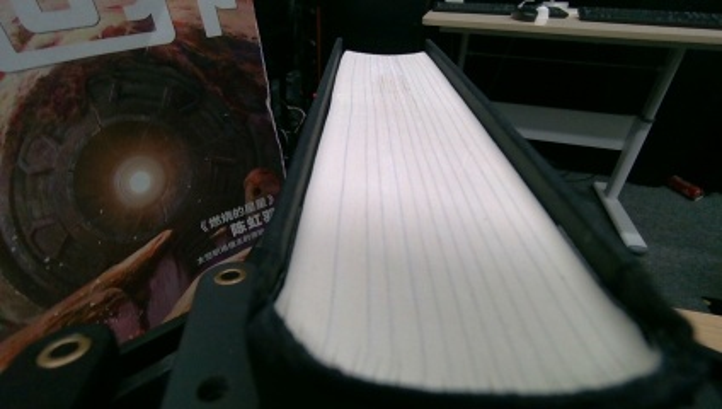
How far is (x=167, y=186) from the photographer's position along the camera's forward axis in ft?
0.521

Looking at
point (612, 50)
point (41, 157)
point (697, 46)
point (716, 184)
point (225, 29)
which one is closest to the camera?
point (41, 157)

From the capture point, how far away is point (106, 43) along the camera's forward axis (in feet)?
0.419

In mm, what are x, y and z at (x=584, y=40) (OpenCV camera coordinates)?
(690, -504, 1127)

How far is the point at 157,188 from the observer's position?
0.155 meters

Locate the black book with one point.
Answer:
[426,222]

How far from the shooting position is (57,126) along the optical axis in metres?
0.122

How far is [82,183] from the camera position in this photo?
13.2 centimetres

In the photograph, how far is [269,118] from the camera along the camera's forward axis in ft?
0.586

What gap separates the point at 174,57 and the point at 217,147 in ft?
0.133

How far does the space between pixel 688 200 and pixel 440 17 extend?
150.5 cm

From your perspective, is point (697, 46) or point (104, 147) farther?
point (697, 46)

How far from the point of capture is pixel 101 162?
135 mm

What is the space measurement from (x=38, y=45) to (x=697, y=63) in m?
2.082

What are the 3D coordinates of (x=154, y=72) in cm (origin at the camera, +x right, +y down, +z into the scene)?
(-7.9, -5.1, 14.1)

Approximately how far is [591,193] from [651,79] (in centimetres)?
54.3

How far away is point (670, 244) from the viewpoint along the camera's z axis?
1464 millimetres

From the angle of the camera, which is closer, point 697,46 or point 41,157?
point 41,157
